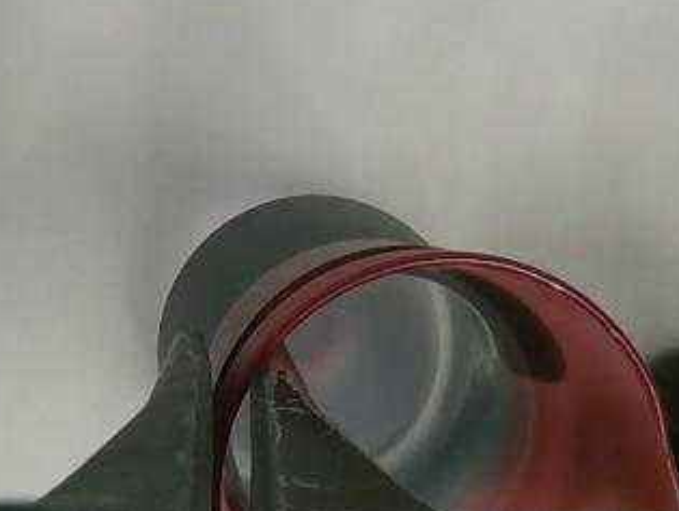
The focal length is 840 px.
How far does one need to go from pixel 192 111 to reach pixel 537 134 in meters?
0.109

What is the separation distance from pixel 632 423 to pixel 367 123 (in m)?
0.142

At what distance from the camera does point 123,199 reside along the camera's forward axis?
258mm

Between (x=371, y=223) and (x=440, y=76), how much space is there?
5.3cm

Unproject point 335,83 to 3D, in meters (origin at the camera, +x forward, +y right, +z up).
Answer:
(0.269, -0.002, 0.055)

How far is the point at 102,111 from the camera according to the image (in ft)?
0.851

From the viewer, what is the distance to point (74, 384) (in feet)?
0.822

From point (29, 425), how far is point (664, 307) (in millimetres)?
200

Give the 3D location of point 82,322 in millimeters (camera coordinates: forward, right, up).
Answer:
(253, -79, -21)

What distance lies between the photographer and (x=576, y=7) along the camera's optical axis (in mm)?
280

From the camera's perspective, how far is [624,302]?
27.2 cm

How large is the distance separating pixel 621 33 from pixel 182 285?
0.533 feet

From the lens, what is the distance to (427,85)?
0.272m

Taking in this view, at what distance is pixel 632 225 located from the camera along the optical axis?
0.275 meters

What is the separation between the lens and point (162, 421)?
0.332 feet

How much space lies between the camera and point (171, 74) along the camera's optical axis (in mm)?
263

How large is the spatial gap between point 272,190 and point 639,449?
144mm

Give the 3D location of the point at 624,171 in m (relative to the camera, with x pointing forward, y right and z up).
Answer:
(0.277, 0.089, 0.027)
